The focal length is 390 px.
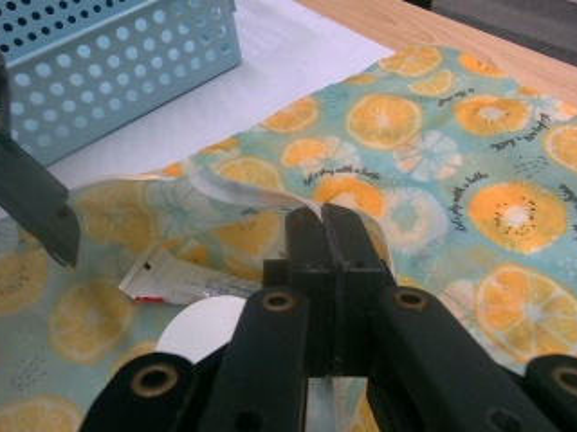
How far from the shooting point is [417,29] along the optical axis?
0.383 m

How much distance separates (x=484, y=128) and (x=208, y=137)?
19.5 cm

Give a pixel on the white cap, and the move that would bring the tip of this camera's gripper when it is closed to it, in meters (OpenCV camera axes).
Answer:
[204,328], offset (-0.031, 0.025, -0.005)

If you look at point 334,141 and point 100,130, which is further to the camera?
point 100,130

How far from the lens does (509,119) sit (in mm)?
253

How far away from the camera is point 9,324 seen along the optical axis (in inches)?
8.89

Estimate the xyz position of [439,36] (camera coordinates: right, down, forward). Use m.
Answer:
(0.142, -0.170, 0.370)

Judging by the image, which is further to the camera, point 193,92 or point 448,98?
point 193,92

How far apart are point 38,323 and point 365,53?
1.037 ft

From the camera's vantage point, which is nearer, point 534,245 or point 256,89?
point 534,245

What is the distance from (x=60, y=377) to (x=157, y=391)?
0.620 feet

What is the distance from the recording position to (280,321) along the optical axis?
0.067 metres

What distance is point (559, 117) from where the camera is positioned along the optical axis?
0.807 ft

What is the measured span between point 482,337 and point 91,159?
0.968 feet

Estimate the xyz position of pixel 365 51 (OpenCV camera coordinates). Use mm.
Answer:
(67, -145, 343)

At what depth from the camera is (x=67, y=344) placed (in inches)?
8.38

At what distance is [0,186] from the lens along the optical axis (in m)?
0.116

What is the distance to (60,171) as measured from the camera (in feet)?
0.993
